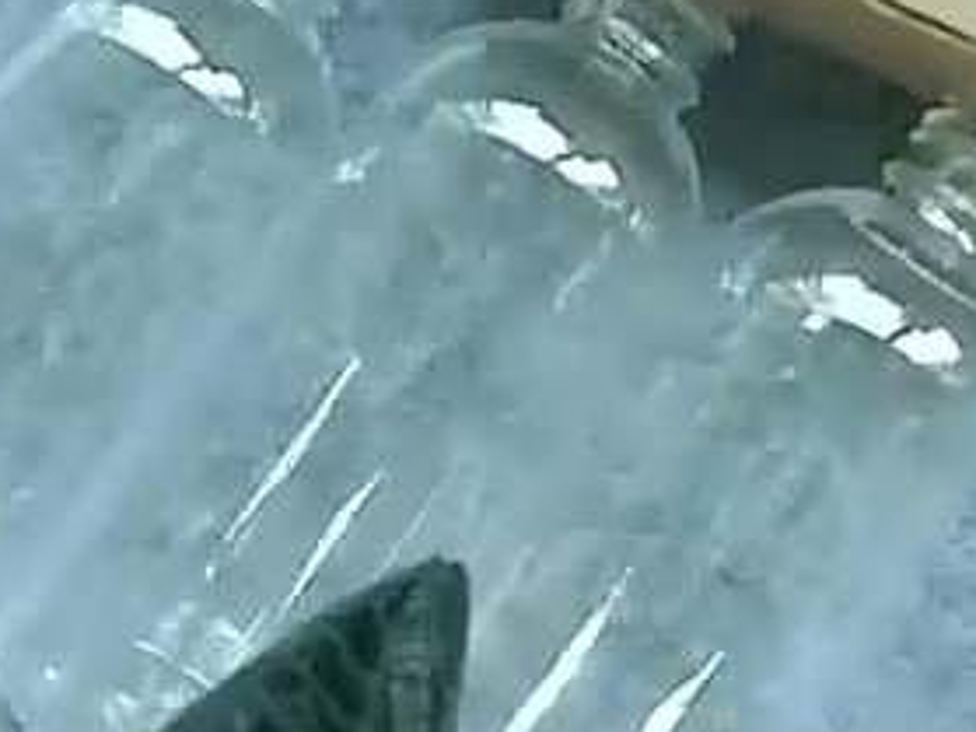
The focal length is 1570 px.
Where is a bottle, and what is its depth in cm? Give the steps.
Location: (676, 611)
Edge pixels: (608, 459), (865, 647)
Apparent size = sqrt((865 - 608)**2 + (647 - 459)**2) = 318 px
Real size ~ 4.0 cm
Depth = focal length * real size / apparent size = 1570 * 4.0 / 318 = 19.7 cm
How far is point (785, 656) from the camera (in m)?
0.197
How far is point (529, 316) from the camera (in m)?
0.203
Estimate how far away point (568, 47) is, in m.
0.178
